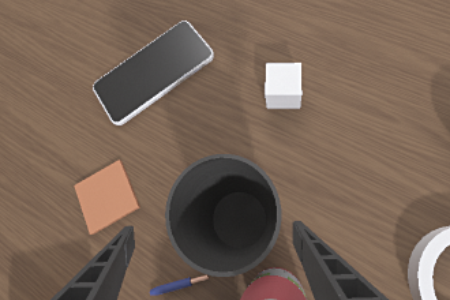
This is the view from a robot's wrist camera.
**Question:** need to line the fingers up with the phone at column 152, row 72, which way, left or right?
**Answer:** Left

**Question:** need to line the fingers up with point column 52, row 37, which way, left or right?
**Answer:** Left

**Question:** need to line the fingers up with the plug at column 176, row 285, which way, left or right?
**Answer:** Left

**Question:** need to line the fingers up with the cup at column 222, row 214, which way, left or right?
**Answer:** Right

**Question:** need to line the fingers up with the cube at column 284, row 85, which way, left or right?
**Answer:** Right

**Question:** need to line the fingers up with the tile at column 107, row 197, which way, left or right?
**Answer:** Left

**Question:** If you want to line up with point column 64, row 127, is it a left or a right move?
**Answer:** Left

**Question:** Please tell me the depth of the cup at column 222, row 214 as seen from the camera. In cm, please. Round it.
**Answer:** 33 cm

